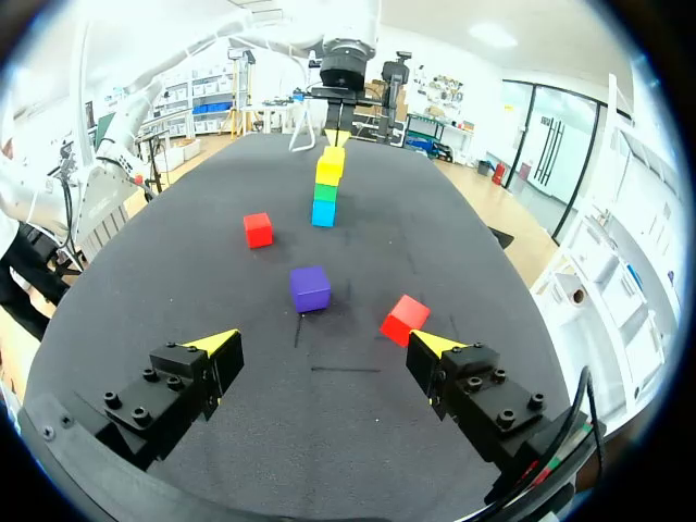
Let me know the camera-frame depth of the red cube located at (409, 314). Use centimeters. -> Roughly 18.3 centimeters.
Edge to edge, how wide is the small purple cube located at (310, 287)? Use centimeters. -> Roughly 3.4 centimeters.
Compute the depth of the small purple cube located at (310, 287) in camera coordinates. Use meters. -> Roughly 0.197 meters.
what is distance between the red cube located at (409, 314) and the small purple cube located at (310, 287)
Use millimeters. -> Roughly 88 millimeters.
